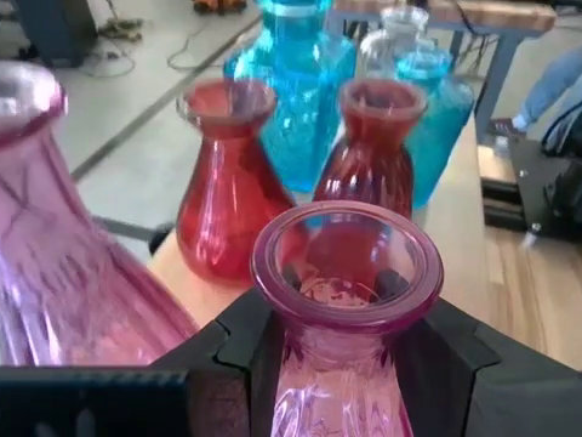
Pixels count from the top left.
Q: What's the depth to pixel (250, 27)? In mm, please.
A: 3801 mm.
Q: Between pixel (97, 130) and pixel (543, 325), what's closest to the camera?
A: Pixel (543, 325).
Q: How far from the camera would you say pixel (137, 100) is? In mm, please.
A: 2651 mm.
Q: Which is closer to where the photo was taken from, pixel (403, 125) or pixel (246, 248)?
A: Pixel (403, 125).
